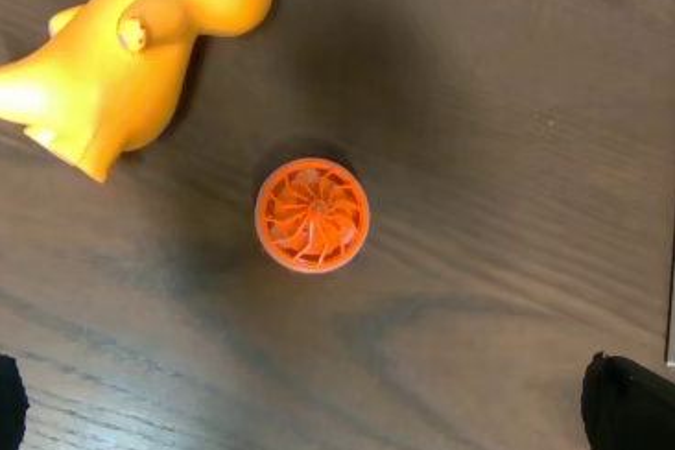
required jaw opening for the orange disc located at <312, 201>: 5.1 centimeters
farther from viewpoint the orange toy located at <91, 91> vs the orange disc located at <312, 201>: the orange disc
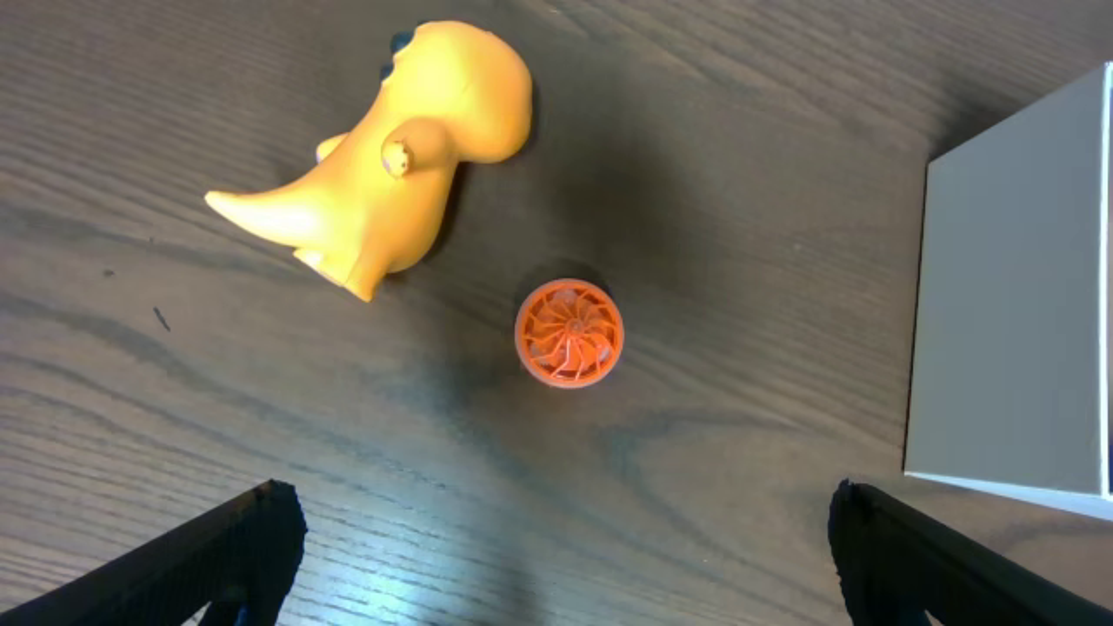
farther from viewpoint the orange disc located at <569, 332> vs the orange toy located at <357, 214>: the orange disc
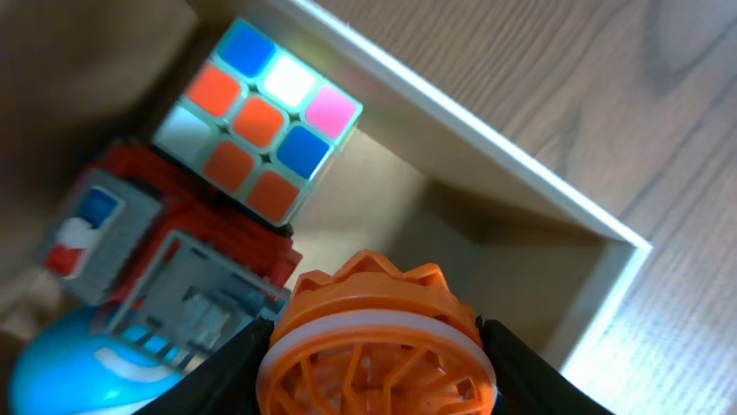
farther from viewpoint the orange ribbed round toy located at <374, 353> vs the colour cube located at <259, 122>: the colour cube
